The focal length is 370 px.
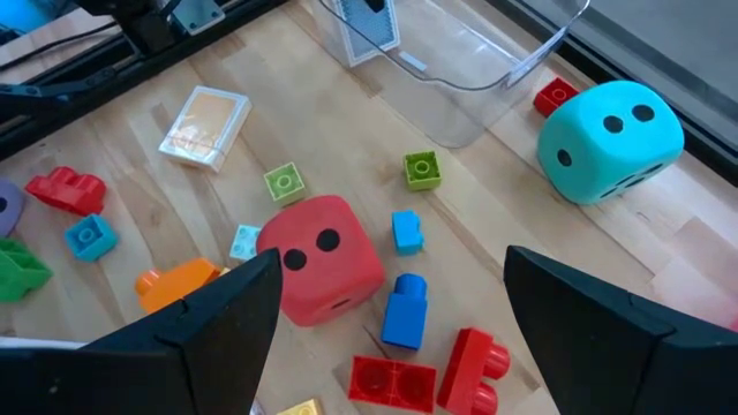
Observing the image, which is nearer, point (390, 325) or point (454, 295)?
point (390, 325)

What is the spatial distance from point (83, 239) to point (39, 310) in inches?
3.11

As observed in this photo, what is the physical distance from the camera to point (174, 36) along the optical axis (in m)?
0.453

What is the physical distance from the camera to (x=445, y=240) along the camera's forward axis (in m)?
0.355

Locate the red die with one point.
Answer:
(321, 259)

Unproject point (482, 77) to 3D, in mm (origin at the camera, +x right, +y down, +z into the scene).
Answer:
(132, -146, 427)

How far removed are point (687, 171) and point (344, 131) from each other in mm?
346

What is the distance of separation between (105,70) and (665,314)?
549 mm

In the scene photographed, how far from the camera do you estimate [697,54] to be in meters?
1.437

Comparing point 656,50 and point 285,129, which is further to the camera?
point 656,50

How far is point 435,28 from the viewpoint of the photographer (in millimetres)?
462

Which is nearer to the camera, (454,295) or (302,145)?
(454,295)

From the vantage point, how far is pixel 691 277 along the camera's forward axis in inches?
12.81

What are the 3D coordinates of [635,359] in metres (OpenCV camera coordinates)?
(0.045, 0.026, 0.062)

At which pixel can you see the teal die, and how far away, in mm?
[609,136], 297 mm

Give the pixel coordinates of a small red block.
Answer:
[556, 95]

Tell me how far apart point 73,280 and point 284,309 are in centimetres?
24.7

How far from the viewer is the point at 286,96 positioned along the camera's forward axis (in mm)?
437

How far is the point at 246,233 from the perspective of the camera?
0.349 metres

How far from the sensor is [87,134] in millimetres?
435
